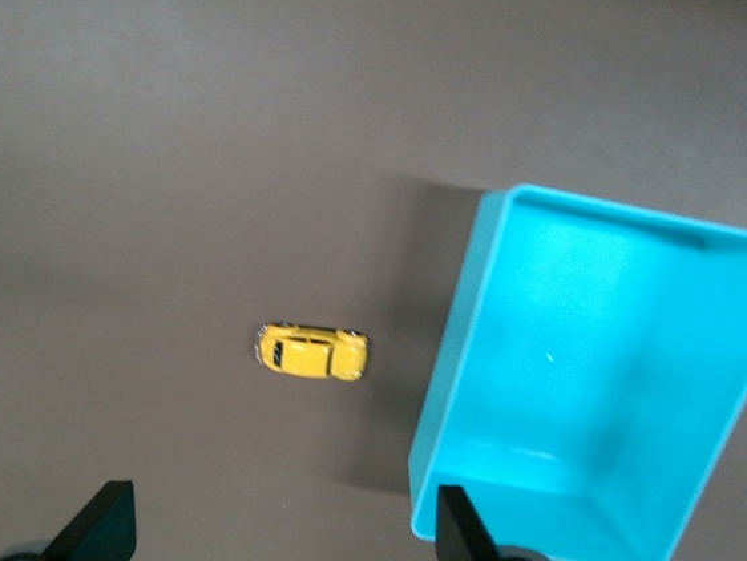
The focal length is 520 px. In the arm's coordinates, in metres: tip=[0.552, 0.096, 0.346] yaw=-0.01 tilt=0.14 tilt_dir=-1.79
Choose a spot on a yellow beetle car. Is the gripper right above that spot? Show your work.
Yellow beetle car: at (302, 351)
Going straight down, the gripper lands at: (320, 277)
Gap right in the image ≈ -0.016 m
Gap up in the image ≈ -0.064 m
Image right, in the arm's axes = (cos(yaw), sin(yaw)) = (cos(-0.01), sin(-0.01)) = (1.000, -0.010)
Image up, in the arm's axes = (-sin(yaw), cos(yaw)) = (0.010, 1.000)
Move = gap right × image right + gap up × image up = -0.016 × (1.000, -0.010) + (-0.064) × (0.010, 1.000) = (-0.017, -0.064) m
New position = tip + move = (0.552, 0.096) + (-0.017, -0.064) = (0.535, 0.032) m
Length of the move = √((-0.017)² + (-0.064)²) = 0.066 m
Lined up (within 0.02 m)? 0.066 ≥ 0.02, so no
